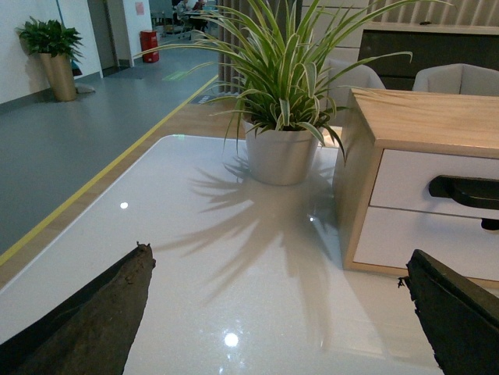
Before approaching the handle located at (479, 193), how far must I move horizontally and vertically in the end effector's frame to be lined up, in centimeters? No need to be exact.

Shift 25 cm to the right and 10 cm down.

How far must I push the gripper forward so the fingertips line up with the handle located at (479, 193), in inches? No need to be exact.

Estimated 9 in.

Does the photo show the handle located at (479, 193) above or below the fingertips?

In the photo, the handle located at (479, 193) is above the fingertips.

